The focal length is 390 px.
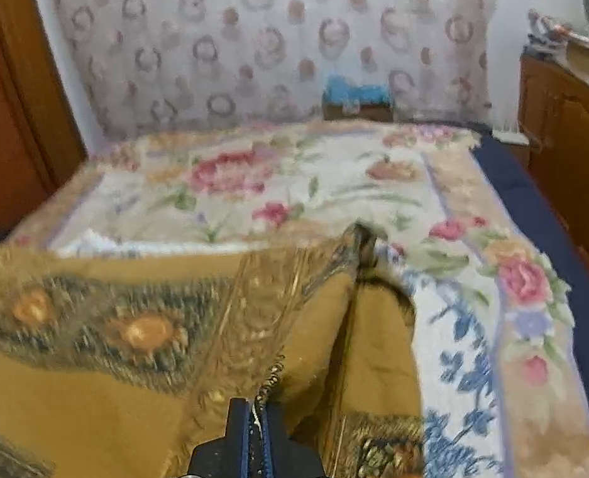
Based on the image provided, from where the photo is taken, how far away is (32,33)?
1486 mm

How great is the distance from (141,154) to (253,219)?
0.666 meters

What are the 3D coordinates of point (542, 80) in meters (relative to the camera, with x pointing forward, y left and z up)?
(1.427, -1.158, 0.792)

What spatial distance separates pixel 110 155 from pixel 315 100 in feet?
3.455

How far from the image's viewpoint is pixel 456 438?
15.9cm

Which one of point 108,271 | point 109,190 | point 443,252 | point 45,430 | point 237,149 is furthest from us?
point 237,149

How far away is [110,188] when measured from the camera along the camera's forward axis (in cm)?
110.0

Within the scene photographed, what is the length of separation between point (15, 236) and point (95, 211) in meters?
0.239

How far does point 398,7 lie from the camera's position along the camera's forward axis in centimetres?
155.5

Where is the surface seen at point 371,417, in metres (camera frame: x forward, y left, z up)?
(0.163, -0.037, -0.080)

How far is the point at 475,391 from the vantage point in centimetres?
17.8

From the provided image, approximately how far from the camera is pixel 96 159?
126.6cm

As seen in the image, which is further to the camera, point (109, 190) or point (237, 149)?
point (237, 149)

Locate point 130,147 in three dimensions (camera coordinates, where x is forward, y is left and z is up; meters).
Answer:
(1.320, 0.591, 0.357)

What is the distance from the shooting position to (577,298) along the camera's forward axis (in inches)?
22.33

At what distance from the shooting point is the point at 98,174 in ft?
3.833

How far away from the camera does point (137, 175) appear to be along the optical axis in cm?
116.8

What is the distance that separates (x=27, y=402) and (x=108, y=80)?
2.138 m

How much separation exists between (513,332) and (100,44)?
220.0 centimetres

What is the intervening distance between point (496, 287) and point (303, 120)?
156.4 centimetres

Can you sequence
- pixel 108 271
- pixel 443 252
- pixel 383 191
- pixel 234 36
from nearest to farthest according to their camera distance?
pixel 108 271 → pixel 443 252 → pixel 383 191 → pixel 234 36

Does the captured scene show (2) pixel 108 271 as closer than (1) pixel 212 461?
No

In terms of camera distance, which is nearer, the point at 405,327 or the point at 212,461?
the point at 212,461
